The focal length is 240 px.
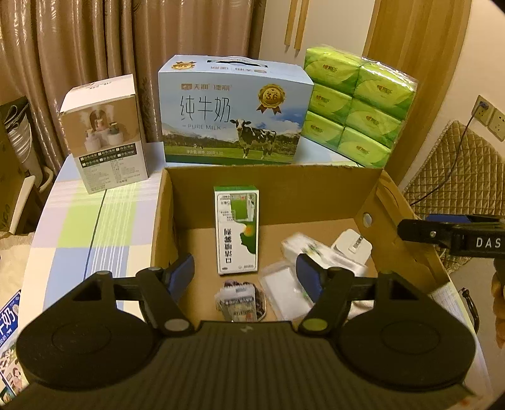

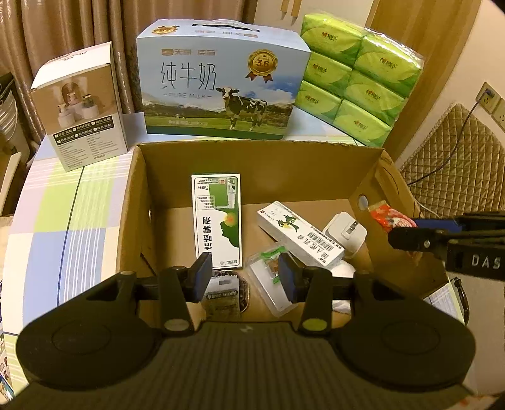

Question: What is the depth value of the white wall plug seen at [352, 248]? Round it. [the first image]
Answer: approximately 0.34 meters

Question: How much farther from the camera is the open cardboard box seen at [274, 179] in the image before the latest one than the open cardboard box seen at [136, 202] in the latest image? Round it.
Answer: 0.11 meters

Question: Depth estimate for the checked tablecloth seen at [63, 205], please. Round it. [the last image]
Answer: approximately 0.30 meters

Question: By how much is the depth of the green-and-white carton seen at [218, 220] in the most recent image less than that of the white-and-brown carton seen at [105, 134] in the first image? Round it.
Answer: 0.06 meters

